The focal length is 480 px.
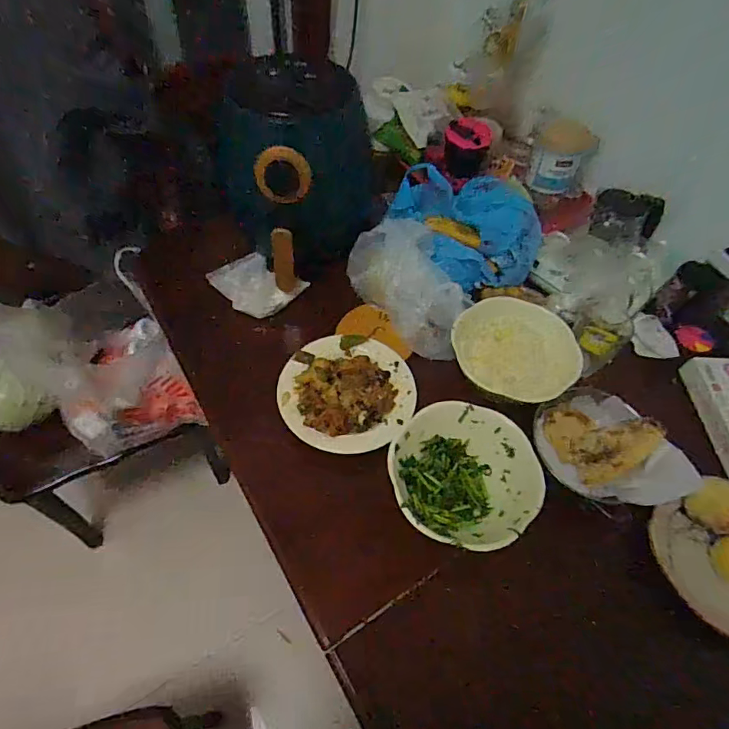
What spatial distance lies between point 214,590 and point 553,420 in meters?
1.171

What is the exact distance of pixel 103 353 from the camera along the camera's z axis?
3.455 ft

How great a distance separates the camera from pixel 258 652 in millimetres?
1452

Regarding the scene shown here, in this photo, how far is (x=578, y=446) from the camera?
70.8 centimetres

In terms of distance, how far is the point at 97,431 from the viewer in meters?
0.989

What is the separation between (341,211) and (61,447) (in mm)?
801

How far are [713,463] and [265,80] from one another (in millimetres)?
942

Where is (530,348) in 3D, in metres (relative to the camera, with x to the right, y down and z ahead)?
(0.265, -0.025, 0.759)

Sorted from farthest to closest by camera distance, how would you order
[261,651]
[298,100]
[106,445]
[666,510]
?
[261,651] > [106,445] > [298,100] > [666,510]

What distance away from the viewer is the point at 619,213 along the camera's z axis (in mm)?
876

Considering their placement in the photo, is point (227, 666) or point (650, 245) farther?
point (227, 666)

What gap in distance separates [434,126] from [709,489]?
902 mm

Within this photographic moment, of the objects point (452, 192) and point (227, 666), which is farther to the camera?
point (227, 666)

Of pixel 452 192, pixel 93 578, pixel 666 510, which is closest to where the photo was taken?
pixel 666 510

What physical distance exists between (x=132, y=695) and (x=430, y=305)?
4.187ft

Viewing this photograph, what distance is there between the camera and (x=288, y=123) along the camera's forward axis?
803mm

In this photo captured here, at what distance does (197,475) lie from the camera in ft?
4.686

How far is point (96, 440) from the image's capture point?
0.993m

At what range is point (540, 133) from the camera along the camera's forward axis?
102.7 centimetres

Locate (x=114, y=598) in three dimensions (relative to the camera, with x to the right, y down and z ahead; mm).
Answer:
(-690, 648, 1315)

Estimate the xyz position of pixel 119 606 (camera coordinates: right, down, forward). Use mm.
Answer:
(-674, 665, 1308)

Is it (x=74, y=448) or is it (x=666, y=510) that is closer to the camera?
(x=666, y=510)

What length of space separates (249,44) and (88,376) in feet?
2.415
